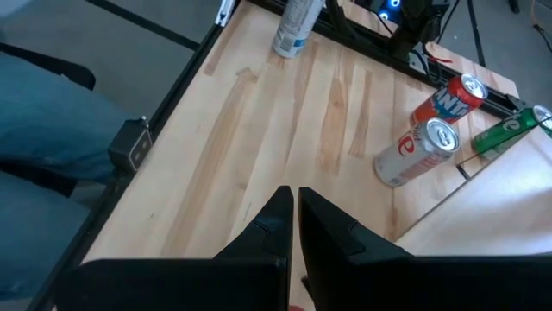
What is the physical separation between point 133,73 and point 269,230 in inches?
61.20

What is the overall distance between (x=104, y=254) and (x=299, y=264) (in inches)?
9.06

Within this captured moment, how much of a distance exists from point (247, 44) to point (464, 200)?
1.414 feet

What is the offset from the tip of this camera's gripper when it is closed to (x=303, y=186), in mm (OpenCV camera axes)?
(32, 32, 314)

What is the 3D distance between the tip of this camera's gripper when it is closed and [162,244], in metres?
0.275

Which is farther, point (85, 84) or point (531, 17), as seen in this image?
point (531, 17)

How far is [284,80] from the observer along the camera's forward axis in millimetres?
516

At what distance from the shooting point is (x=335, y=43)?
618mm

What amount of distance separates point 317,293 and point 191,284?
5.4 cm

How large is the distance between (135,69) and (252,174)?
4.235ft

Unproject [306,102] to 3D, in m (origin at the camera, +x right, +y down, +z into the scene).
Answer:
(0.058, -0.090, 0.507)

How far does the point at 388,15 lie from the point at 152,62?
1206 millimetres

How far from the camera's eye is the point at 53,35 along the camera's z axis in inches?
53.64

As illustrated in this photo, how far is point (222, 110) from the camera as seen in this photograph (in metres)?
0.444

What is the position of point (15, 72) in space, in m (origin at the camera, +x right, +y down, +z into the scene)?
(-0.491, -0.150, 0.528)

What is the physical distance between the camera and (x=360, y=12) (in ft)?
2.354

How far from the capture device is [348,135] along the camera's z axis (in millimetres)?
501

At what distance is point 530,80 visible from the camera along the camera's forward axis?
2.548m

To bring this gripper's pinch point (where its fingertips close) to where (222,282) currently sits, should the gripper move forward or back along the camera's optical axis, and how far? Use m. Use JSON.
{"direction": "back", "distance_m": 0.073}

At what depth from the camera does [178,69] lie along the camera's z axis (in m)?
1.488

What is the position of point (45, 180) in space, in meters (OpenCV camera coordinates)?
(-0.484, 0.061, 0.585)

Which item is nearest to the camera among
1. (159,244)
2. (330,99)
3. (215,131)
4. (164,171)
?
(159,244)

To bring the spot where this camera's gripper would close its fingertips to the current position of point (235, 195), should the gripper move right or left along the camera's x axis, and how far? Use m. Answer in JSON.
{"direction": "left", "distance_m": 0.065}

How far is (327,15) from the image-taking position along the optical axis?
2.002 ft

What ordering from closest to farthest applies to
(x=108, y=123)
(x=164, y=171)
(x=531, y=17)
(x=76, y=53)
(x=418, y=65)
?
(x=164, y=171)
(x=108, y=123)
(x=418, y=65)
(x=76, y=53)
(x=531, y=17)

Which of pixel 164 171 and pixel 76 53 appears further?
pixel 76 53

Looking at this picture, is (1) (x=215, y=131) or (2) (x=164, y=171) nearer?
(2) (x=164, y=171)
